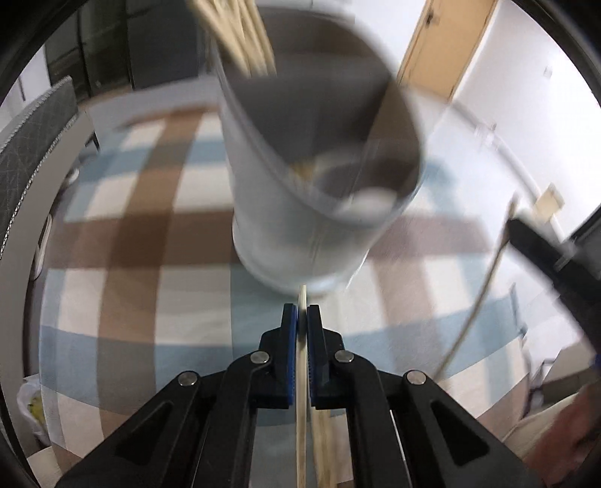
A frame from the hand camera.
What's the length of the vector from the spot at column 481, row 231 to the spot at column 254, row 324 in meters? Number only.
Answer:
0.34
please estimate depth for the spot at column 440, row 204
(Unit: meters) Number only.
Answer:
0.28
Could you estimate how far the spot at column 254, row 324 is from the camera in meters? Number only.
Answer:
0.17
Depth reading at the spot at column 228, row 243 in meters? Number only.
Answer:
0.20
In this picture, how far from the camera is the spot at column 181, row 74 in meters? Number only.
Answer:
1.04
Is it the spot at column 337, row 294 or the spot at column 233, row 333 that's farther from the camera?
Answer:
spot at column 337, row 294
